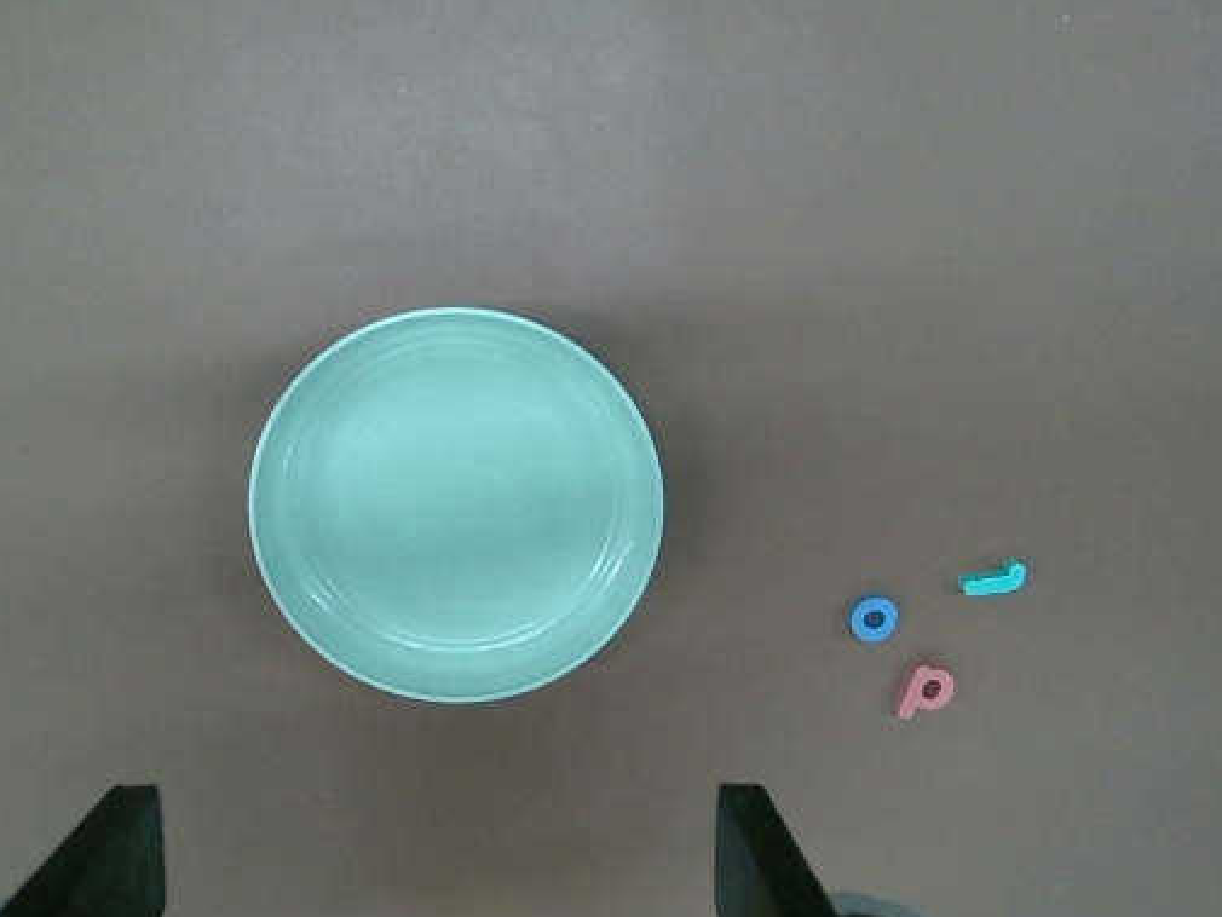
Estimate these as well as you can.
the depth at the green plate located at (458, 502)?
about 46.9 centimeters

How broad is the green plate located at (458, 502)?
about 19.6 centimeters

